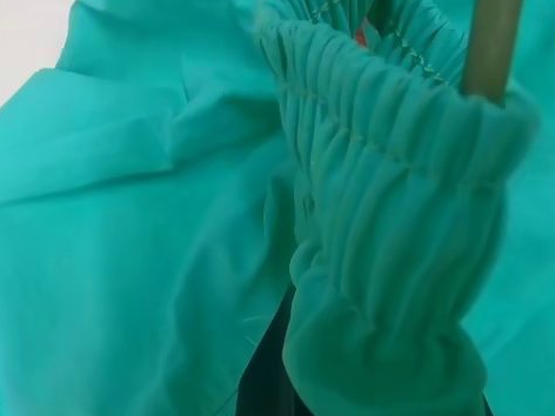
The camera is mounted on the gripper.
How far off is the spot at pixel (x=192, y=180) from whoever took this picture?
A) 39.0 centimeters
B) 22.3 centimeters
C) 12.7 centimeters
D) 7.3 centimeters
C) 12.7 centimeters
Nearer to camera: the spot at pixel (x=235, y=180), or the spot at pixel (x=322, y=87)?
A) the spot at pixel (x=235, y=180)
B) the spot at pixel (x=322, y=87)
B) the spot at pixel (x=322, y=87)
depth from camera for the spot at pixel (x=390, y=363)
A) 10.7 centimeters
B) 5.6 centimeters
B) 5.6 centimeters
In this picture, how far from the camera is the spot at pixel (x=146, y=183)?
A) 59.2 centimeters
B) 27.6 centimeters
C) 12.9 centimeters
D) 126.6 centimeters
C) 12.9 centimeters
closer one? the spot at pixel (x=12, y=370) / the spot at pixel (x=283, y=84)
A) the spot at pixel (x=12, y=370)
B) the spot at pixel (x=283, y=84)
B) the spot at pixel (x=283, y=84)
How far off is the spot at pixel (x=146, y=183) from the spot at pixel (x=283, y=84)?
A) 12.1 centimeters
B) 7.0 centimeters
B) 7.0 centimeters
